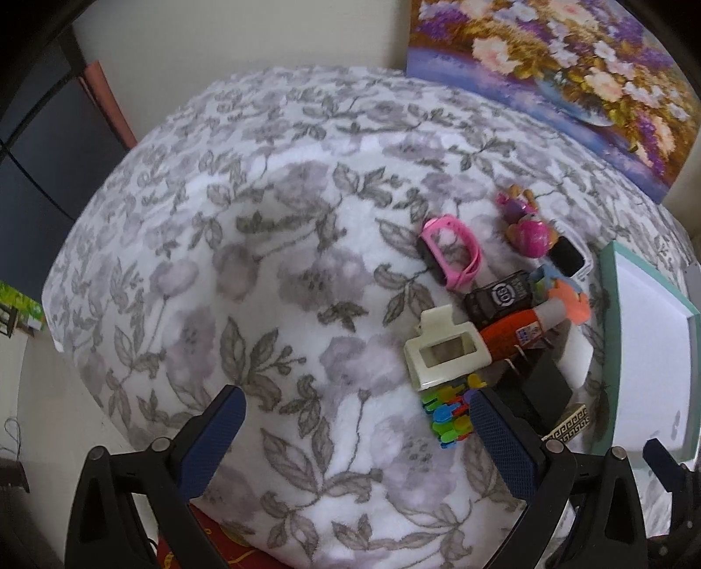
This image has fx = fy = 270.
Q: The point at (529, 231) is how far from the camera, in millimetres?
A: ~187 millimeters
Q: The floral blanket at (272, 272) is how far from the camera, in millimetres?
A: ~217 millimeters
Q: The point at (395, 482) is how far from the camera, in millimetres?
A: ~156 millimeters
